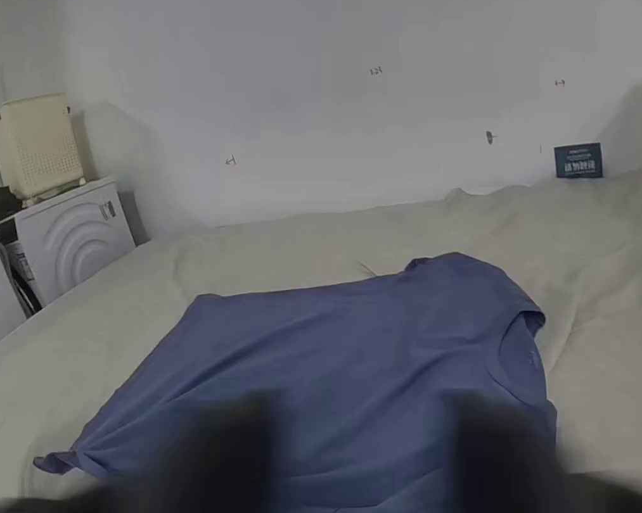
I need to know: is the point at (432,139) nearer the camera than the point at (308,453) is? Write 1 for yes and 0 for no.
0
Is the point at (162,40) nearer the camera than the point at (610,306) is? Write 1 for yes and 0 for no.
0
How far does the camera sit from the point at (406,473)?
291 mm
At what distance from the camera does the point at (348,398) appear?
405 mm
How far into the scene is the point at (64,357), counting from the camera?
665 mm
